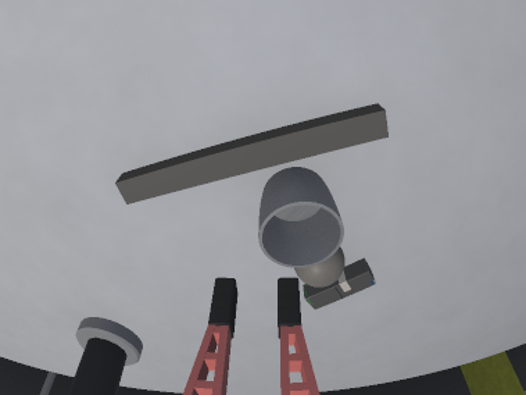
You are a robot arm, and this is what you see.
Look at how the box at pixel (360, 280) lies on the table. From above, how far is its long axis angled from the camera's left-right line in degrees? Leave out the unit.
32
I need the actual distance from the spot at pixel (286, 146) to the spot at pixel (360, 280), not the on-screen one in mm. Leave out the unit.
147
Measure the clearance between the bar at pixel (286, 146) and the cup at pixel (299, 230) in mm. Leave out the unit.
10
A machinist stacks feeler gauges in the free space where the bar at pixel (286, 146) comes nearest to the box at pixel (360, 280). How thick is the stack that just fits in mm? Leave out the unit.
123
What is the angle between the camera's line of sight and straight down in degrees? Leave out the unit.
33
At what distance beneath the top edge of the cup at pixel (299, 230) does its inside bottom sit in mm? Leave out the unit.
48
